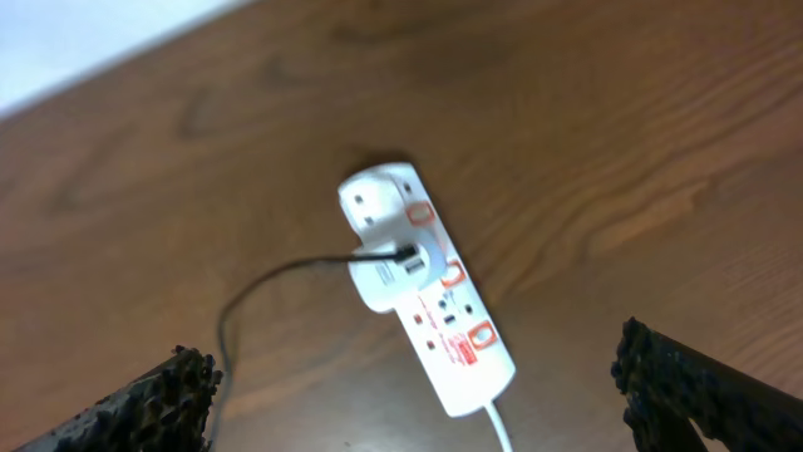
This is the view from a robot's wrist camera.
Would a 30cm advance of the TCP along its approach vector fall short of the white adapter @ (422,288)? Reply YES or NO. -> NO
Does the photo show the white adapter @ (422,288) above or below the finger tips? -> above
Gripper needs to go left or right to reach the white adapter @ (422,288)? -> right
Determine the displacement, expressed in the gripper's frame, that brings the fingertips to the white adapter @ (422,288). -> right 1.7cm, then down 9.6cm, then forward 18.1cm
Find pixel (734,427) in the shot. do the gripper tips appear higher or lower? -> higher
